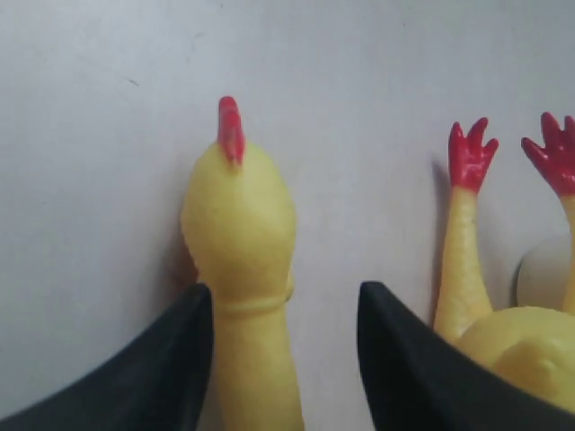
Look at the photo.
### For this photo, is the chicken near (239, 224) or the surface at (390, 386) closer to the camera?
the surface at (390, 386)

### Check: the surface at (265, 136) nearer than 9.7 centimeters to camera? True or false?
false

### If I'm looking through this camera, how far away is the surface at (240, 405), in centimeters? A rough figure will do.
13 centimeters

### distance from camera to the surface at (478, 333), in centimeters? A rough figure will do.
19 centimeters

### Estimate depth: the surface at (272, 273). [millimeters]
137 millimeters

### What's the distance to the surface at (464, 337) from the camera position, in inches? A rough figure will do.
8 inches

